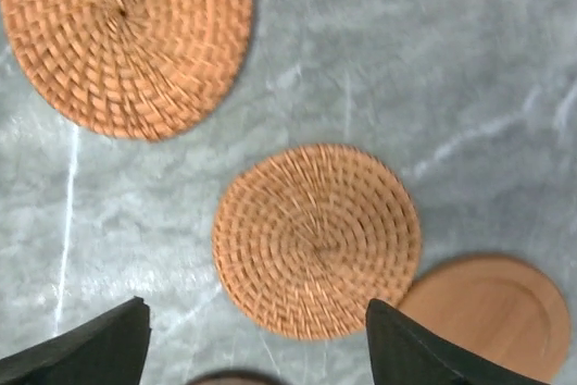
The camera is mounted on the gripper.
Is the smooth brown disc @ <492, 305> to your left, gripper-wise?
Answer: no
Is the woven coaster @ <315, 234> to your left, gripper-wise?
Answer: no
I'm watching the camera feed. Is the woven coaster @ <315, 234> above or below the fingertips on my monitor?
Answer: above
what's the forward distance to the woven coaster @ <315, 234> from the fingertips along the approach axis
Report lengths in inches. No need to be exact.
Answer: about 2in
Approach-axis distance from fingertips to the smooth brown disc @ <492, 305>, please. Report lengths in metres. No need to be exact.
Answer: about 0.03m
